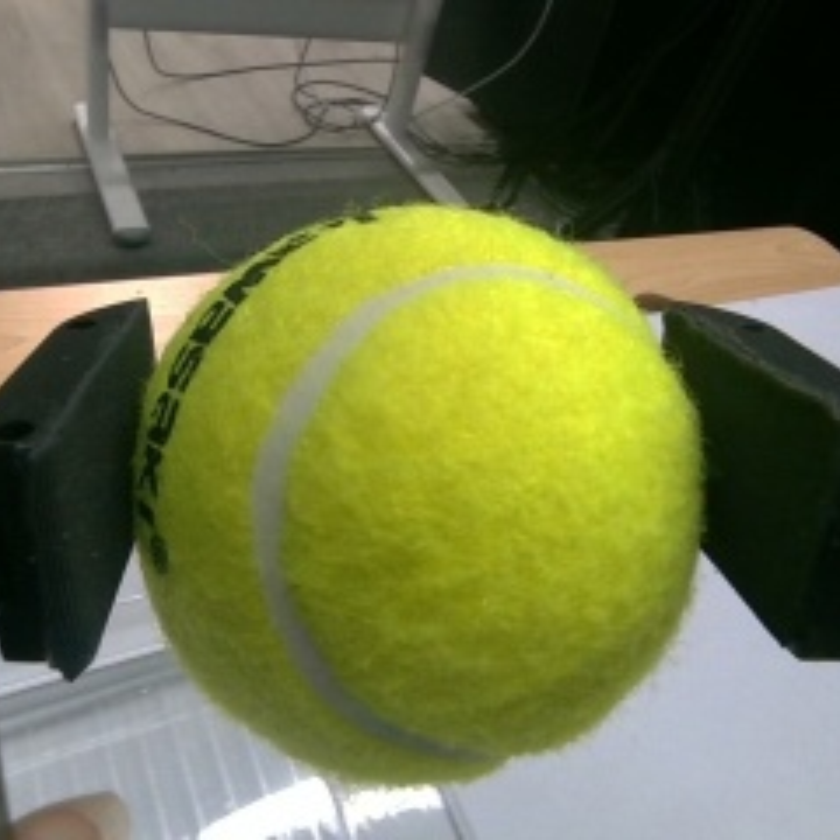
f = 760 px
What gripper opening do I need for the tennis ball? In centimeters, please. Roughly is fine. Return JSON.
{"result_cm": 5}
